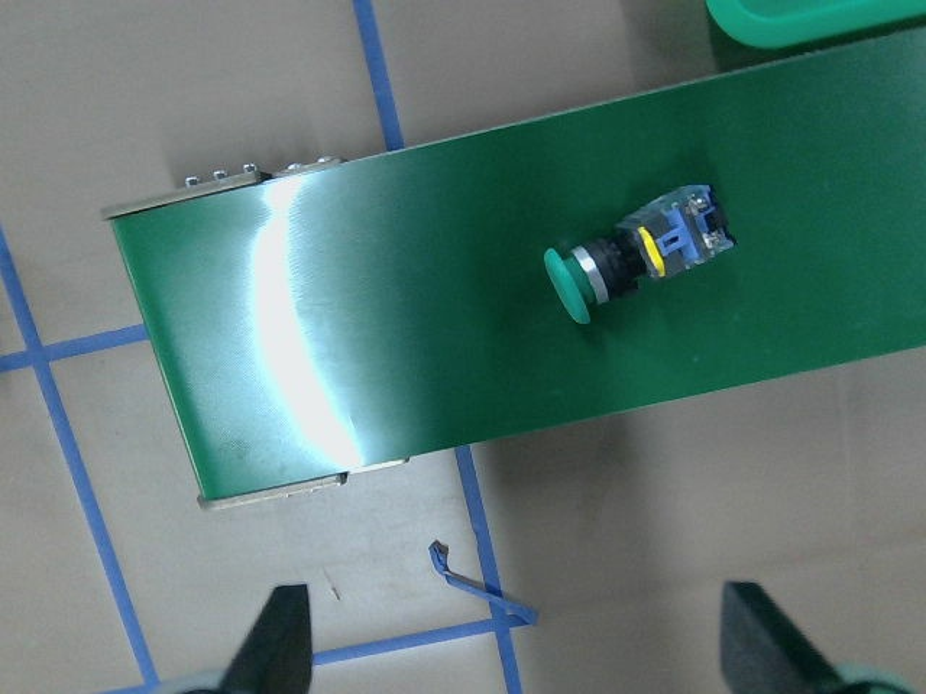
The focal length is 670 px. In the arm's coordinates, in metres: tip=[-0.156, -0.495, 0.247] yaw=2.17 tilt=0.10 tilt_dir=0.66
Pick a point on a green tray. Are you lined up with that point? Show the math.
Green tray: pixel (757, 22)
Where the gripper would land: (488, 389)
Offset right in the picture: about 0.140 m
Offset up in the picture: about 0.183 m
Picture right, in the arm's axes = (cos(yaw), sin(yaw)) = (cos(2.17), sin(2.17)) = (-0.564, 0.826)
Picture up, in the arm's axes = (-sin(yaw), cos(yaw)) = (-0.826, -0.564)
Move = offset right * picture right + offset up * picture up = 0.140 * (-0.564, 0.826) + 0.183 * (-0.826, -0.564) = (-0.230, 0.012) m
Target = tip + move = (-0.156, -0.495) + (-0.230, 0.012) = (-0.386, -0.483) m
Length of the move = sqrt((-0.230)^2 + 0.012^2) = 0.230 m
Lined up (within 0.02 m)? 0.230 >= 0.02, so no
